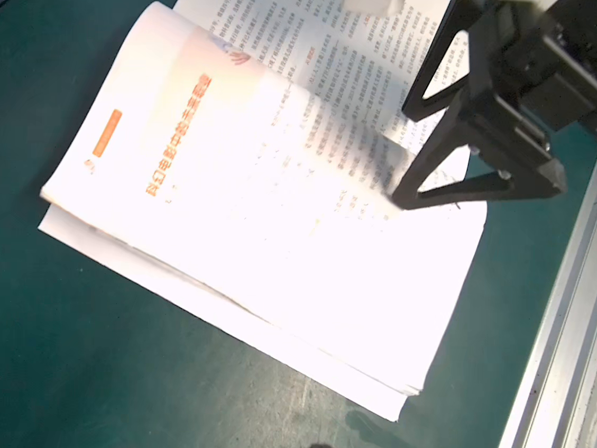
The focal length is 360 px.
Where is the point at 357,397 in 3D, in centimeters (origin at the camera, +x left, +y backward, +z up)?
(-3.5, -23.6, -10.4)

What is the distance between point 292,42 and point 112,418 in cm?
27.2

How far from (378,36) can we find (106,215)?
0.855 ft

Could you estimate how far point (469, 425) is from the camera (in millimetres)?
267

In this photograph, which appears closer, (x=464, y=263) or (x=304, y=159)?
(x=304, y=159)

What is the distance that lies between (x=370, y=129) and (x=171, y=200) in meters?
0.163

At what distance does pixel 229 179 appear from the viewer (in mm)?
230

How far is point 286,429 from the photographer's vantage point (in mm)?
213

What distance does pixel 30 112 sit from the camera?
0.193 meters

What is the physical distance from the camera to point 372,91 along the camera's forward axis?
0.304 m

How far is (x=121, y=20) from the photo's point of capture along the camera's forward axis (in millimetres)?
232

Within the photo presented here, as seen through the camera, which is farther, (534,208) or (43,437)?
(534,208)

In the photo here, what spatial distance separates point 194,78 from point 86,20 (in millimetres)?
83

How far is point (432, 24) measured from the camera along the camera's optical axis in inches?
13.86

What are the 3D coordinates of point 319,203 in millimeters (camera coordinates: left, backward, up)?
(-11, -256, 12)

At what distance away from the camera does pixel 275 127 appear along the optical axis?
0.838 ft

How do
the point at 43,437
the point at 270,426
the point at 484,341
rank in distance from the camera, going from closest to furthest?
the point at 43,437
the point at 270,426
the point at 484,341

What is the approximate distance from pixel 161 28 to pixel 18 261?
166 millimetres

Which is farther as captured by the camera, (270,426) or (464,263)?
(464,263)

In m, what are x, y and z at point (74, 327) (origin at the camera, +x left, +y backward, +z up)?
(0.125, -0.176, -0.054)

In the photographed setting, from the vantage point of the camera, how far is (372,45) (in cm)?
31.7

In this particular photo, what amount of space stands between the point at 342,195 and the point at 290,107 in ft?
0.232

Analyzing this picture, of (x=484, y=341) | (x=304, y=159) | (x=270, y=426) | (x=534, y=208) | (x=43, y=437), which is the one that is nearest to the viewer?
(x=43, y=437)
